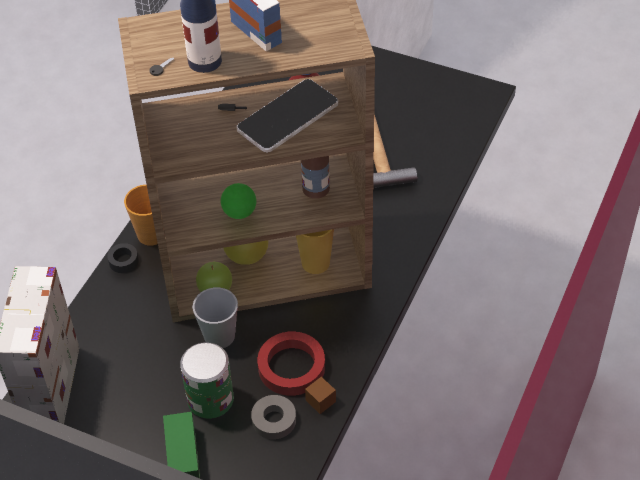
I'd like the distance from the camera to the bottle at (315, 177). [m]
2.00 metres

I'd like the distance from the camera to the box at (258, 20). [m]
1.73 metres

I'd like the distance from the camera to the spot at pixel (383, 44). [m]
3.40 metres

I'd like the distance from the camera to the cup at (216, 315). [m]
2.09 metres

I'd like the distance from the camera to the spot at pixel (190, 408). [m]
1.99 metres

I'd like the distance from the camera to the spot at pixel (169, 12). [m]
1.82 metres

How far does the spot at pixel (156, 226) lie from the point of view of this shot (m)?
1.92 metres

